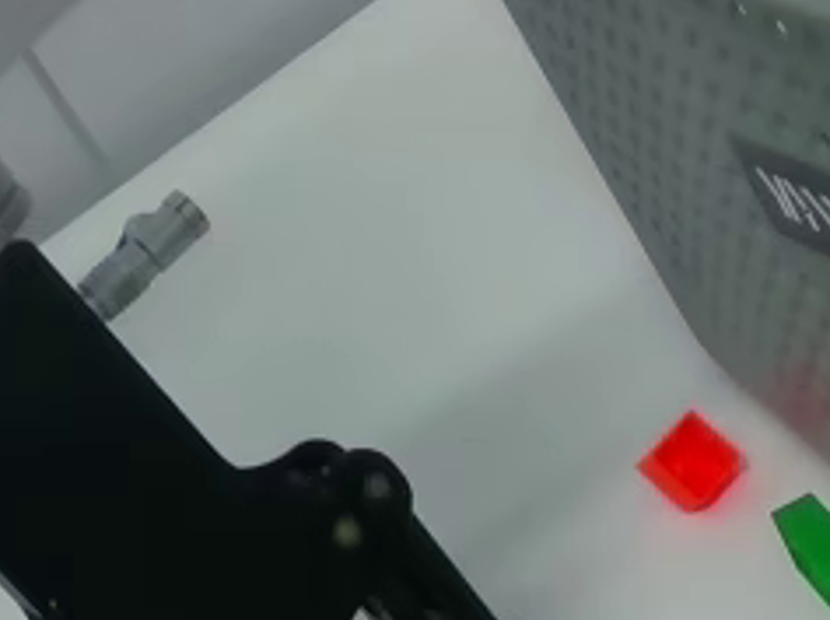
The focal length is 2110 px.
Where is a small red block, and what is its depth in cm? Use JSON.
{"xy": [695, 460], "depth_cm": 46.6}
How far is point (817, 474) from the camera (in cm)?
45.3
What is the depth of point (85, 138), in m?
0.801
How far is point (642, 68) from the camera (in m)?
0.373
